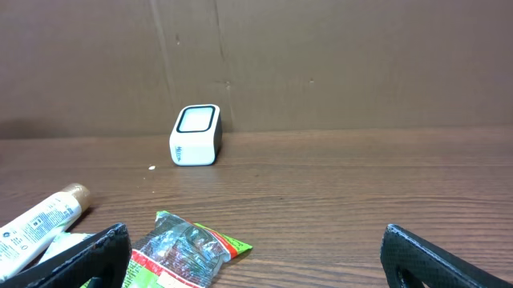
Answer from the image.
Should you shift left or right to be lined up with the white tube at (27,235)? Use a full sentence.
Answer:
The side of the gripper that the white tube at (27,235) is on is the left.
How much further along its pointing direction must the tool tip go to reach the level of the white tube at (27,235) (millimetres)? Use a full sentence.
Answer:
The white tube at (27,235) lies ahead of the gripper tips, along the gripper axis, by 174 mm.
